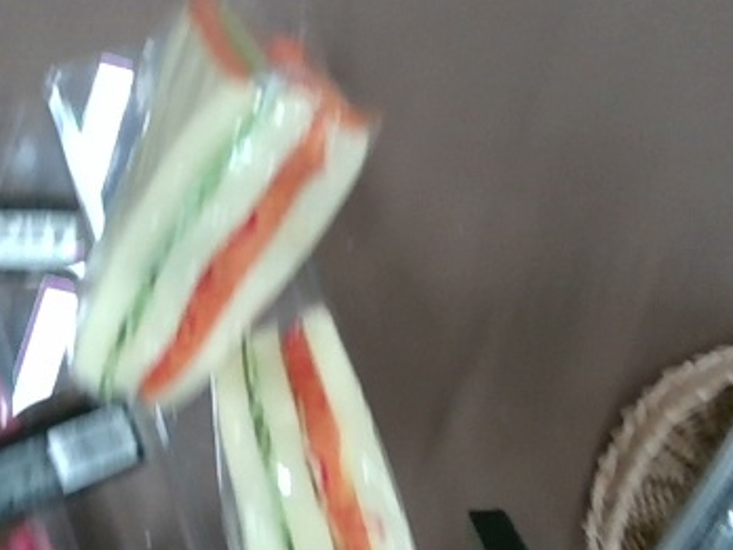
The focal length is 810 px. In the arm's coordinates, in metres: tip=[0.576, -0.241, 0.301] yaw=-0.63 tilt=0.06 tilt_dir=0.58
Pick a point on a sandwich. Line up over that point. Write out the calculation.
Sandwich: at (228, 209)
Spot straight below the gripper: (255, 355)
Error right in the image ≈ -0.003 m
Error up in the image ≈ 0.057 m
Image right, in the arm's axes = (cos(yaw), sin(yaw)) = (cos(-0.63), sin(-0.63)) = (0.808, -0.589)
Image up, in the arm's axes = (-sin(yaw), cos(yaw)) = (0.589, 0.808)
Move = error right × image right + error up × image up = -0.003 × (0.808, -0.589) + 0.057 × (0.589, 0.808) = (0.031, 0.048) m
New position = tip + move = (0.576, -0.241) + (0.031, 0.048) = (0.607, -0.193) m
Distance to move = √(0.031² + 0.048²) = 0.057 m
Lined up before moving (within 0.02 m)? 0.057 ≥ 0.02, so no
